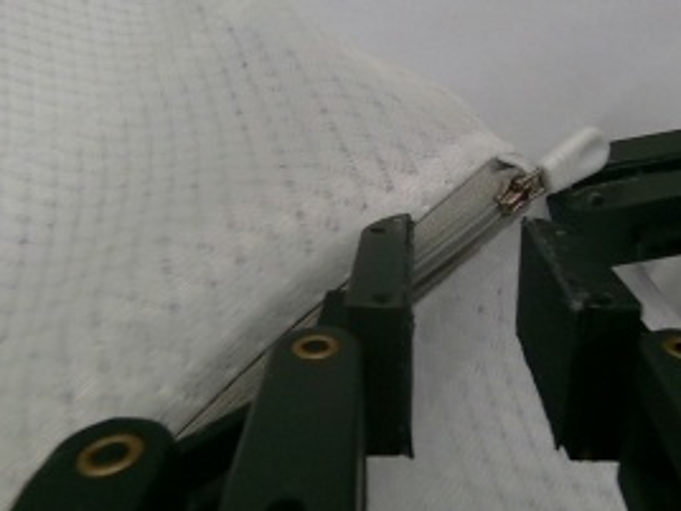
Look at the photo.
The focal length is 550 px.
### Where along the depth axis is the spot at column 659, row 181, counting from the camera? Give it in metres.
0.127 metres

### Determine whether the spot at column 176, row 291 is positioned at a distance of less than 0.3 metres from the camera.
yes

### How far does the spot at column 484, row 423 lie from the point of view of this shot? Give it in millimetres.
141 millimetres

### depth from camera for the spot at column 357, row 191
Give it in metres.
0.126 metres

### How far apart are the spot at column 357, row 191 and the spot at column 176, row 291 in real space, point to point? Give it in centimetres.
5.0 centimetres

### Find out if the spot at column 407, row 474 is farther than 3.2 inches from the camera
yes

